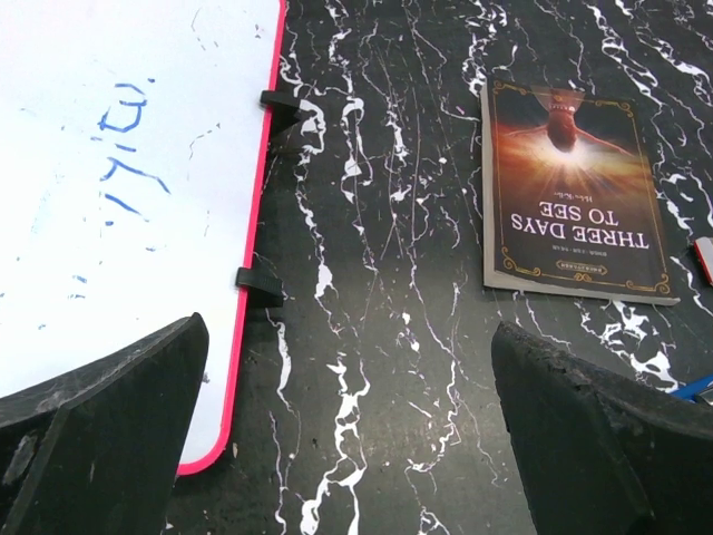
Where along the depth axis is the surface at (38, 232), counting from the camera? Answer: 9.9 inches
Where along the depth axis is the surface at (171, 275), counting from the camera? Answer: 11.4 inches
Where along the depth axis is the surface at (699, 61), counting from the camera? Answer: 19.4 inches
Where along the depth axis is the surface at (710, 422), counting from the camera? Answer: 2.9 inches
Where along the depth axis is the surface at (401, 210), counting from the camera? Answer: 15.7 inches
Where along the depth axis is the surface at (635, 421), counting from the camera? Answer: 2.9 inches
